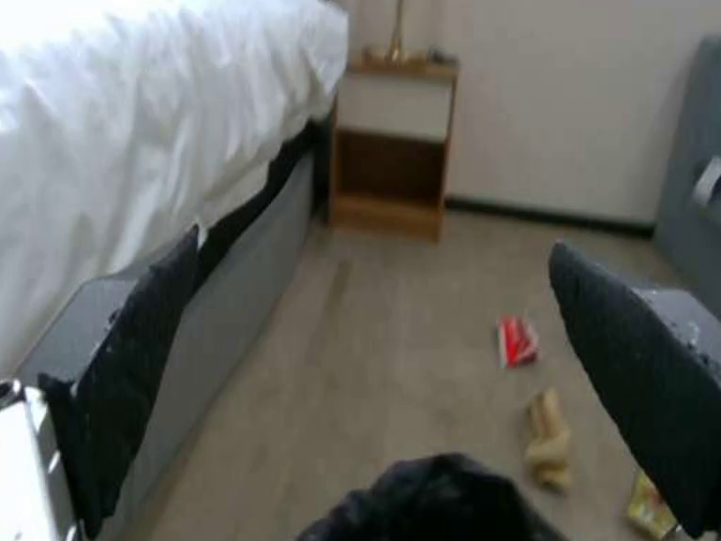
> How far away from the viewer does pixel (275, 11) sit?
The distance between the lens and pixel (275, 11) is 98.4 centimetres.
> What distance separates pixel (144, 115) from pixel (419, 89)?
From pixel (144, 115) to pixel (419, 89) it is 109.1 centimetres.
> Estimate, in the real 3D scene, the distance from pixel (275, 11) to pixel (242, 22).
From pixel (275, 11) to pixel (242, 22) it is 22.6 centimetres.
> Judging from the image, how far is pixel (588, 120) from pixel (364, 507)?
The direct distance between pixel (588, 120) and pixel (364, 507) works out to 171.3 centimetres.
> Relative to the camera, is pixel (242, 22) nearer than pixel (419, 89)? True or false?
True
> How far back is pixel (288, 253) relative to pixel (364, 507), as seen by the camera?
Behind pixel (364, 507), at a greater camera distance, sits pixel (288, 253), by 87.9 centimetres.
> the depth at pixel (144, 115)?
The distance from the camera to pixel (144, 115) is 51.2 centimetres.
